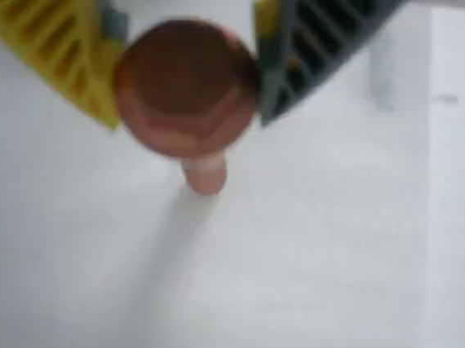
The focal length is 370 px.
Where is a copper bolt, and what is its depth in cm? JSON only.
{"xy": [186, 81], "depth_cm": 8.1}
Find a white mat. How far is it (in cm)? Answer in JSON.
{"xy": [311, 270], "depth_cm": 20.1}
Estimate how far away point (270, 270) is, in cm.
20.2
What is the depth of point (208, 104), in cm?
8.2
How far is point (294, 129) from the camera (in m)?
0.177
